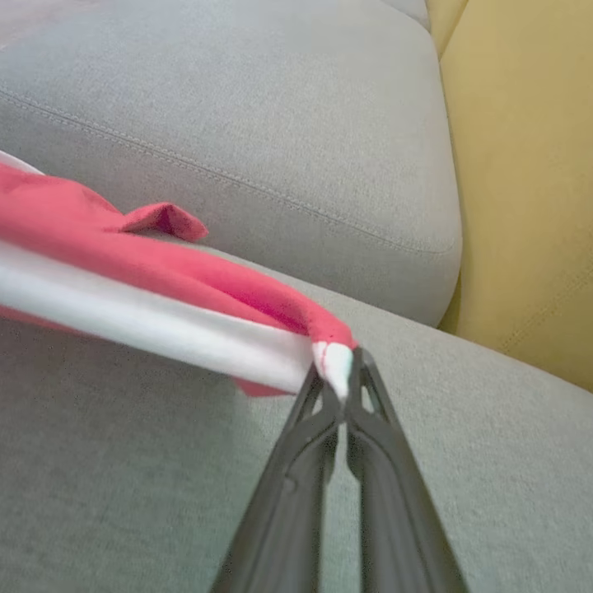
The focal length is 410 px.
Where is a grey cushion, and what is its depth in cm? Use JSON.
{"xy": [248, 109], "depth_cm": 42.9}
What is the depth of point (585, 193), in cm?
37.3
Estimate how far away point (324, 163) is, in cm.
42.8
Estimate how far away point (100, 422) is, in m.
0.17
